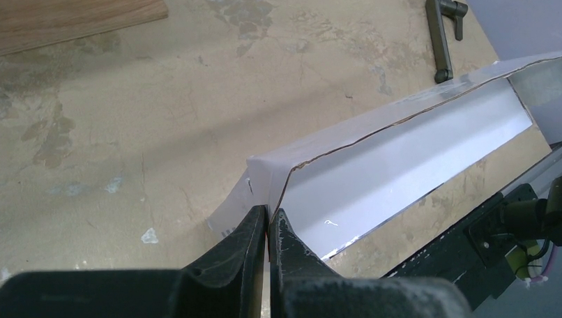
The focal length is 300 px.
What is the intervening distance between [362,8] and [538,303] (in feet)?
1.918

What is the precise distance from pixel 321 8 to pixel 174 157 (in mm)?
352

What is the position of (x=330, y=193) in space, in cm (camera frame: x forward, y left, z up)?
(17.7, -2.9, -2.0)

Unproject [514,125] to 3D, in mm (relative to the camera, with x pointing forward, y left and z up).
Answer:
(254, -203, 29)

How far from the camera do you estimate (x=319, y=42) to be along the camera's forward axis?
484mm

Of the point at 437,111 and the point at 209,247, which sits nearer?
the point at 437,111

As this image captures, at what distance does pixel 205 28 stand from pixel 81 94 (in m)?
0.181

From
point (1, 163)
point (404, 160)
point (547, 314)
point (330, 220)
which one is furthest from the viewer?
point (547, 314)

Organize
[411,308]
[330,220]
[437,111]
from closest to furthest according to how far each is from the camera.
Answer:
[411,308] → [330,220] → [437,111]

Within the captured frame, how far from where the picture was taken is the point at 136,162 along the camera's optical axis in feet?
1.117

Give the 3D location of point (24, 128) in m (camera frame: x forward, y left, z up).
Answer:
(0.313, 0.268, 0.032)

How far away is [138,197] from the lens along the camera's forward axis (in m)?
0.331

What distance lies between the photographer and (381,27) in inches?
21.46

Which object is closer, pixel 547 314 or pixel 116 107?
pixel 116 107

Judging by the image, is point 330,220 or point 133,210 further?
point 133,210

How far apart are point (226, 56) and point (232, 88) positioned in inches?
1.90

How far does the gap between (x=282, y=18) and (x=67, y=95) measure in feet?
1.028

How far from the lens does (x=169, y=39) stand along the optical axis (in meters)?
0.397

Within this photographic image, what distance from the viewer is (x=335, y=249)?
6.70 inches

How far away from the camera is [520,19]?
2.038 ft

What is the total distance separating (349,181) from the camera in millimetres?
184

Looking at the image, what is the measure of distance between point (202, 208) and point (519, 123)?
1.073 ft

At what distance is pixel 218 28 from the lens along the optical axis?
427 millimetres
